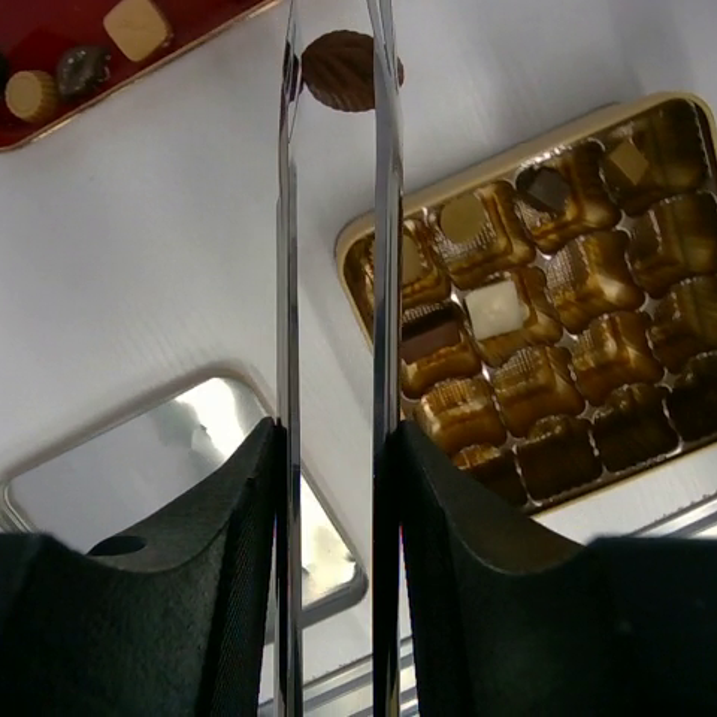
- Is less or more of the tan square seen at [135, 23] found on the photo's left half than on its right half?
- more
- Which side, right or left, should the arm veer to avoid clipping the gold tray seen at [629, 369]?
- left
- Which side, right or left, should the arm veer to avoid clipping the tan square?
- right
